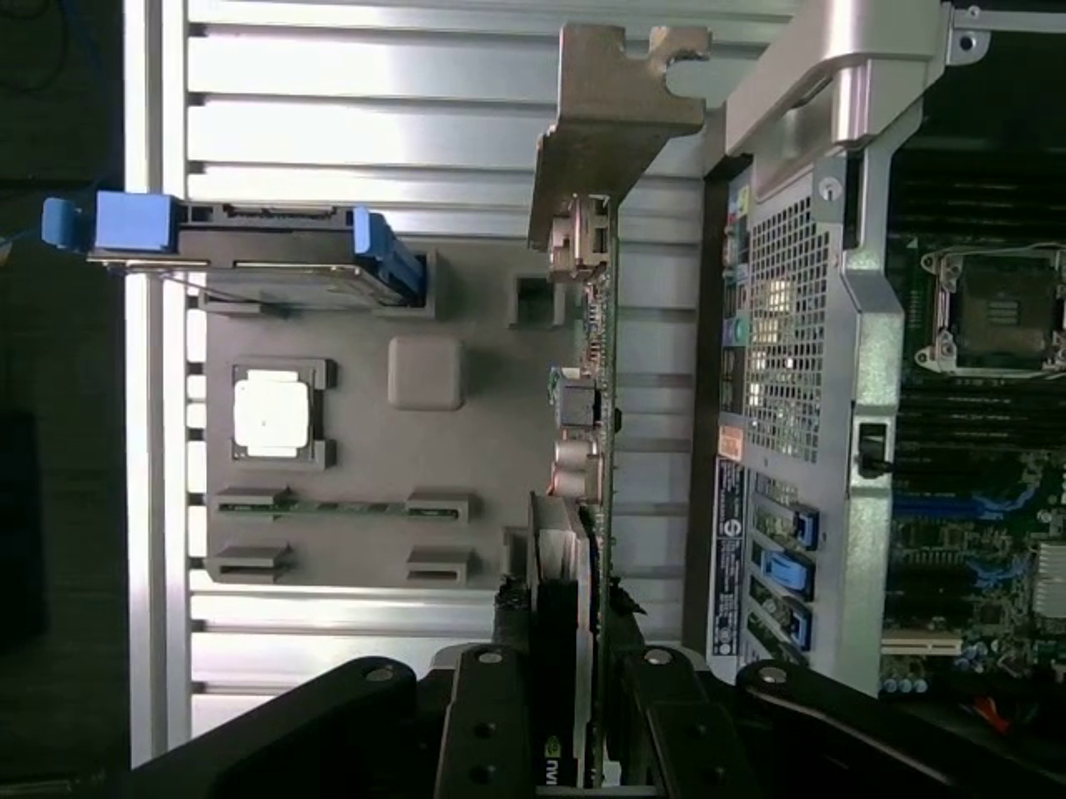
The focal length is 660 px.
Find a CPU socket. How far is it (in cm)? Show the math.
Position in the image: (996, 317)
Edges: (990, 248), (990, 377)
Apparent size = 377 − 248 = 129 px
True size ≈ 7.5 cm
Distance from the camera = focal length × true size / apparent size = 660 × 7.5 / 129 = 38.4 cm
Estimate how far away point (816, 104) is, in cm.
26.0
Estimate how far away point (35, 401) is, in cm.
123.3
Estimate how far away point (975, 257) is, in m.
0.378
